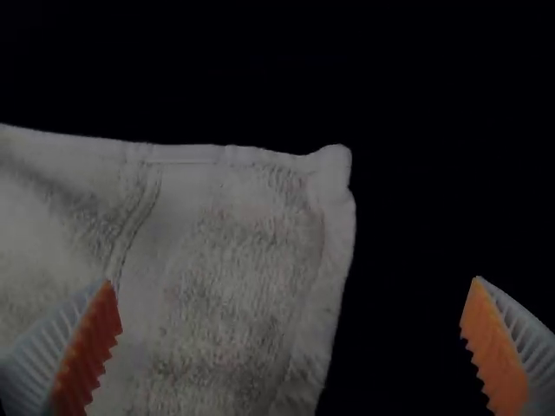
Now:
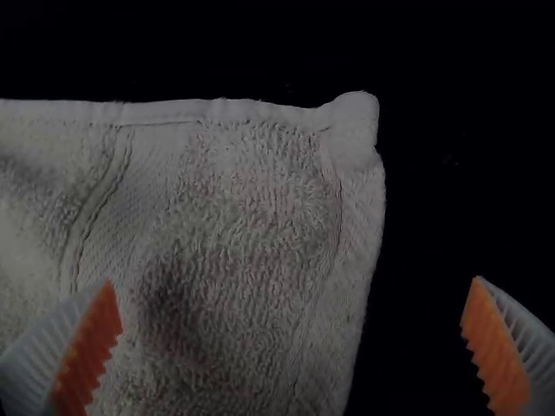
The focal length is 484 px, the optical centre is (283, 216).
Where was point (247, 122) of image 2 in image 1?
[253, 165]
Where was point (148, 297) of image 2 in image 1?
[178, 295]
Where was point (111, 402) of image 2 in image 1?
[145, 376]
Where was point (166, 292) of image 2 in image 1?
[192, 291]
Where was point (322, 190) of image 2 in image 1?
[309, 217]
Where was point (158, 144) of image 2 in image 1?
[183, 179]
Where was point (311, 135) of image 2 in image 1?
[301, 177]
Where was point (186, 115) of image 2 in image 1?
[205, 157]
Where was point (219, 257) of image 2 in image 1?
[233, 266]
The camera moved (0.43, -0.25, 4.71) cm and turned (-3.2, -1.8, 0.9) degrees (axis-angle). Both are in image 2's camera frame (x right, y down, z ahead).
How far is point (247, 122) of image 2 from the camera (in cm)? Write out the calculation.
Match in image 1: (253, 165)
Lens distortion: small
Without the rotation = (253, 165) rotated by (3.2, 1.8, -0.9) degrees = (267, 138)
Parallax in x = 267 - 247 = 20 px
Pixels from centre = 267 - 283 = -16 px
Depth = (focal length × move right - pixels from centre × move ahead) / parallax = (484 × 0.43 - (-16) × 4.71) / 20 = (208.12 - (-75.36)) / 20 = 283.48 / 20 = 14.2 cm
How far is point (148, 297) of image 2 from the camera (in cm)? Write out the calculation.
Match in image 1: (178, 295)
Lens distortion: too large to triangulate
Depth ≈ 12.8 cm
